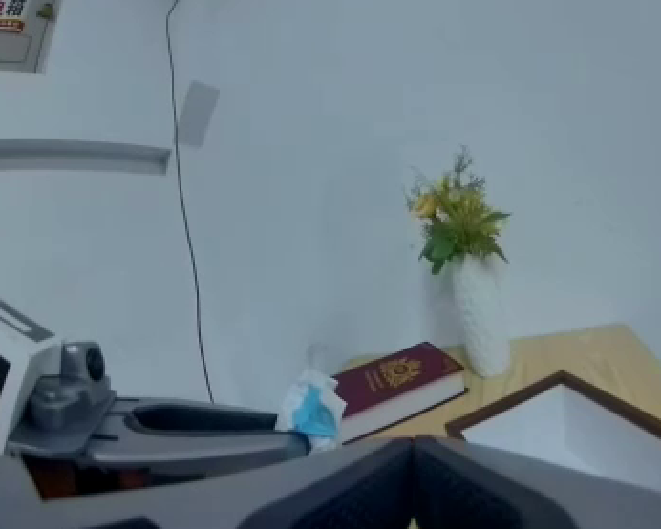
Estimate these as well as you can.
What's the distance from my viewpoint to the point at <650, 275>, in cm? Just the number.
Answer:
30.4
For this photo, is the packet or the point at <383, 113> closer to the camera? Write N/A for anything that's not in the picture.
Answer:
packet
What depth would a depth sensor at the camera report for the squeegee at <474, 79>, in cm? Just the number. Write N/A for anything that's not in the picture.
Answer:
N/A
